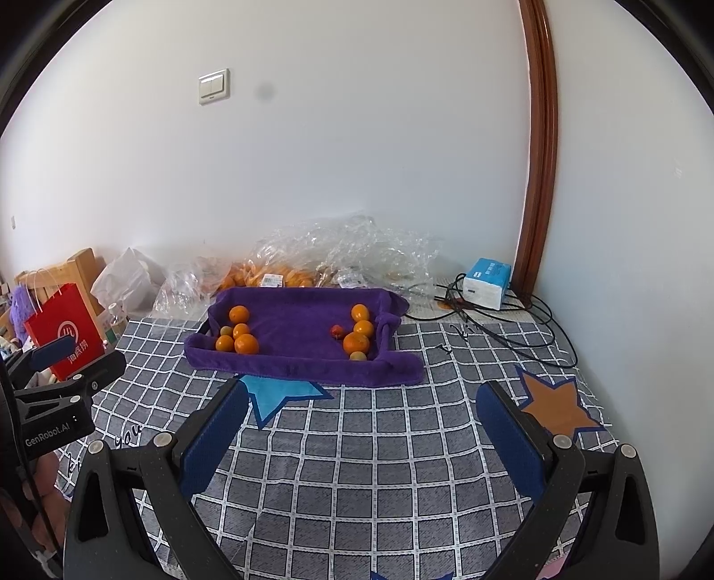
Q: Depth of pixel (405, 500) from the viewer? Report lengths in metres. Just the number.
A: 0.233
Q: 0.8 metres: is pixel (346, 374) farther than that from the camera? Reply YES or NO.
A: NO
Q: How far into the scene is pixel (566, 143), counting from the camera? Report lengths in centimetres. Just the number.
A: 41.7
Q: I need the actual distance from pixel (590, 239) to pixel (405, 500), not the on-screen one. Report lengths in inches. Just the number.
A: 22.0
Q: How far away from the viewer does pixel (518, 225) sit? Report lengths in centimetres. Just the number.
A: 62.2
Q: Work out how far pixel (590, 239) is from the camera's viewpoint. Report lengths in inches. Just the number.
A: 15.9
